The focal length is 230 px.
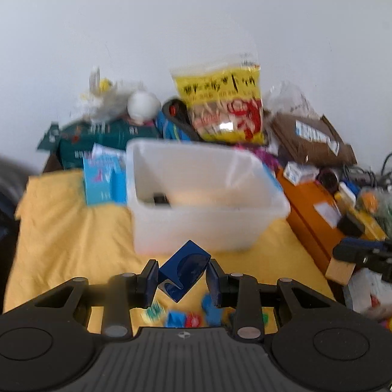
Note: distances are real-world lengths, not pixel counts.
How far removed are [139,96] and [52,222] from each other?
39.6cm

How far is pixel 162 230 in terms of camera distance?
1.103 ft

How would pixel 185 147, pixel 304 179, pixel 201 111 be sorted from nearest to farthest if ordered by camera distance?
pixel 185 147
pixel 304 179
pixel 201 111

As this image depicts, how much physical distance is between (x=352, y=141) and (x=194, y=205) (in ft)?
2.532

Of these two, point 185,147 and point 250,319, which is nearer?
point 250,319

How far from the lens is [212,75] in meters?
0.631

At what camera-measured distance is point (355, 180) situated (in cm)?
54.9

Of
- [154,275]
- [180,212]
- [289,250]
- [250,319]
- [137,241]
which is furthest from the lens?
[289,250]

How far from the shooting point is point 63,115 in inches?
23.90

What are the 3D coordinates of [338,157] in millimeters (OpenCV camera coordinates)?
(430, -123, 574)

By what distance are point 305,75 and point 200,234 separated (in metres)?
0.781

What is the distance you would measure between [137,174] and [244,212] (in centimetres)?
22.5

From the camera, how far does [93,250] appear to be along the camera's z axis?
0.354 metres

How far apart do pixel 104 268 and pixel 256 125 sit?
1.750 feet

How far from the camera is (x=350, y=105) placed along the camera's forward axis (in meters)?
0.716

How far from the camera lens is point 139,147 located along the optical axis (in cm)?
40.5

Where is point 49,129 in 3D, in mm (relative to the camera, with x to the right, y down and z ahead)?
(-449, -219, 569)

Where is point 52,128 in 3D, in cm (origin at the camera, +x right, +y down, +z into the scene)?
(-44.0, -22.2, 57.5)

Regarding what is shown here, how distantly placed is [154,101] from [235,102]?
0.226 metres

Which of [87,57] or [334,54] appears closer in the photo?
[87,57]

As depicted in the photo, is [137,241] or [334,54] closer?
[137,241]

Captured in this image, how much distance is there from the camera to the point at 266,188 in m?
0.431

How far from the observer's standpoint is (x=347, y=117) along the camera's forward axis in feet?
2.441
